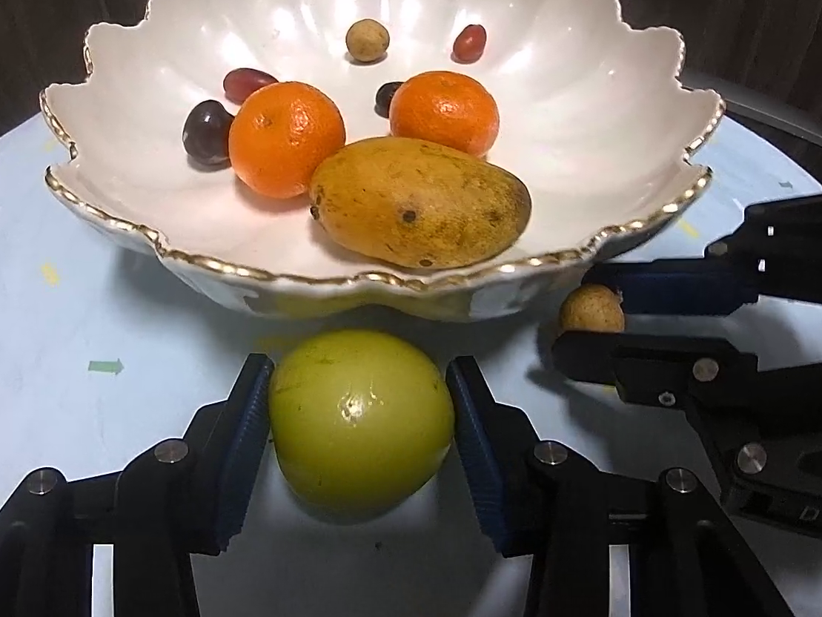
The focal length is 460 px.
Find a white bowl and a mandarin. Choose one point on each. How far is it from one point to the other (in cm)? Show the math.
White bowl: at (602, 129), depth ≈ 19.2 cm
Mandarin: at (289, 126), depth ≈ 16.2 cm
Gap across the image ≈ 14.3 cm
Depth gap = 19.2 - 16.2 = 3.0 cm
Distance = √(gap across the image² + depth gap²) = √(14.3² + 3.0²) = 14.6 cm
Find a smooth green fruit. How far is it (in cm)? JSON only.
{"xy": [359, 403], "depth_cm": 9.3}
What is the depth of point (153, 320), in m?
0.16
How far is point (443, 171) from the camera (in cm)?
14.0
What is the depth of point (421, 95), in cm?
17.2
